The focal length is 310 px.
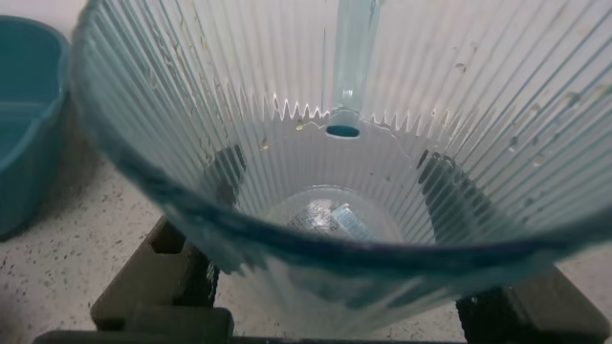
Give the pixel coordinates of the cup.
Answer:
(335, 182)

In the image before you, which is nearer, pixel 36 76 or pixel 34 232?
pixel 34 232

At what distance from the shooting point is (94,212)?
0.245m

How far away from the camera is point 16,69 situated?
271 mm

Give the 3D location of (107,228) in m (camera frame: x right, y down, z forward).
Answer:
(-0.152, 0.041, 0.238)

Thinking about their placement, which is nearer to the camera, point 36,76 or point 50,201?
point 50,201

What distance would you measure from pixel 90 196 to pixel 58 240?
0.041 metres

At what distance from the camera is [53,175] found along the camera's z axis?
0.245 m

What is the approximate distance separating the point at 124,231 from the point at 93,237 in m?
0.022

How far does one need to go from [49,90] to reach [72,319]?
0.198m

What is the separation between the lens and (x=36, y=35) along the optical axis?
25.1cm

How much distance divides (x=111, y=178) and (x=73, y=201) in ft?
0.108

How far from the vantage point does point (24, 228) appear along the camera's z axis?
228 mm

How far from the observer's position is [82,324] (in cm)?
19.6

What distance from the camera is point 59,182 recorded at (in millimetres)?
257

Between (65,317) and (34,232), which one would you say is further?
(34,232)

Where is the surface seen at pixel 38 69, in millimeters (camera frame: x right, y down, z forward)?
(-230, -92, 266)

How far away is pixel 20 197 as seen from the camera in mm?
201
